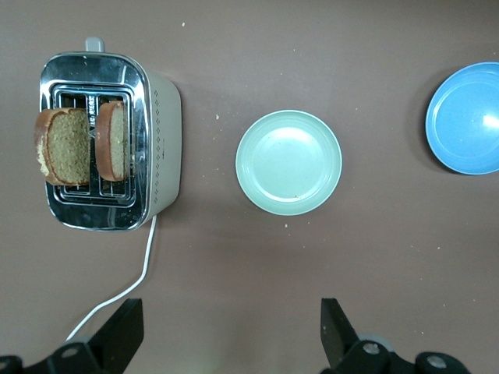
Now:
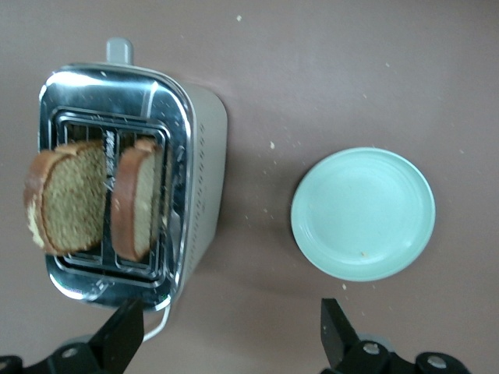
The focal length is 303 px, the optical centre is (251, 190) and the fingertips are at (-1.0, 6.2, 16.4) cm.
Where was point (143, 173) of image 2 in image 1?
[115, 117]
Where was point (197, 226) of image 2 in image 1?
[159, 166]
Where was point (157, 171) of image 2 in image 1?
[126, 122]
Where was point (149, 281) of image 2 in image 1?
[125, 205]
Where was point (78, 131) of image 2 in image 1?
[67, 103]
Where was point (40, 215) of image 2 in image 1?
[46, 149]
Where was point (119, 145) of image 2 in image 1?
[98, 105]
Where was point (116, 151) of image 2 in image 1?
[96, 109]
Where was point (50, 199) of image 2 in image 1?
[52, 139]
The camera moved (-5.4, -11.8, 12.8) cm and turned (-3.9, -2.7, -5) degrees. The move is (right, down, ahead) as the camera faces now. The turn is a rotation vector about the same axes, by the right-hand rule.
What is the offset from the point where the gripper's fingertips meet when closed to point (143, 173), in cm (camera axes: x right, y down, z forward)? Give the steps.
Same point in image 1: (115, 117)
Lens distortion: small
With the camera's turn undone = (115, 117) rotated by (3.9, 2.7, 5) degrees = (137, 85)
Shift in y = 85 - 173 = -88 px
Pixels from centre = 85 - 190 = -105 px
Depth = (focal length * move down - pixels from centre * move ahead) / shift = (303 * (-11.8) - (-105) * 12.8) / (-88) = (-3575.4 - (-1344)) / (-88) = -2231.4 / (-88) = 25.4 cm
Right of the camera = (x - centre x) * depth / focal length = (143 - 251) * 25.4 / 303 = -9.1 cm
Down from the camera = (y - centre y) * depth / focal length = (173 - 190) * 25.4 / 303 = -1.4 cm
From the fingertips = (right, down, depth) - fingertips = (-9.1, -1.4, 25.4) - (-1.0, 6.2, 16.4) = (-8.1, -7.6, 9.0) cm
Would the fingertips close on that exact spot? no
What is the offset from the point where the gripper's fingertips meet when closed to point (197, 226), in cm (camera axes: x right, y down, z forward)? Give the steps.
Same point in image 1: (159, 166)
Lens distortion: small
With the camera's turn undone = (159, 166) rotated by (3.9, 2.7, 5) degrees = (177, 138)
Shift in y = 138 - 226 = -88 px
Pixels from centre = 138 - 190 = -52 px
Depth = (focal length * move down - pixels from centre * move ahead) / shift = (303 * (-11.8) - (-52) * 12.8) / (-88) = (-3575.4 - (-665.6)) / (-88) = -2909.8 / (-88) = 33.1 cm
Right of the camera = (x - centre x) * depth / focal length = (197 - 251) * 33.1 / 303 = -5.9 cm
Down from the camera = (y - centre y) * depth / focal length = (226 - 190) * 33.1 / 303 = 3.9 cm
From the fingertips = (right, down, depth) - fingertips = (-5.9, 3.9, 33.1) - (-1.0, 6.2, 16.4) = (-4.9, -2.3, 16.7) cm
Would the fingertips close on that exact spot? no
